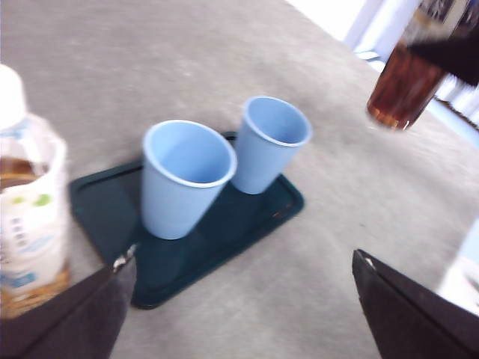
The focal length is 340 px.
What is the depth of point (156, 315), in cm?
31.9
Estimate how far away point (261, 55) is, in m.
0.731
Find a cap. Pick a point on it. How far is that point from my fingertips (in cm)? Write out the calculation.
Where the fingertips would meet: at (247, 261), depth ≈ 12.3 cm
Cap: at (12, 96), depth ≈ 15.3 cm
Ahead = object depth - fingertip depth = 15.3 - 12.3 = 3.0 cm
Right of the fingertips ≈ -10.6 cm
Down from the fingertips ≈ -6.7 cm
Total distance = √(ahead² + right² + down²) = √(3.0² + (-10.6)² + (-6.7)²) = 12.9 cm
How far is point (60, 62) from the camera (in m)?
0.492
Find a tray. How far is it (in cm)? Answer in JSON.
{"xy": [240, 218], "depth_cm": 42.4}
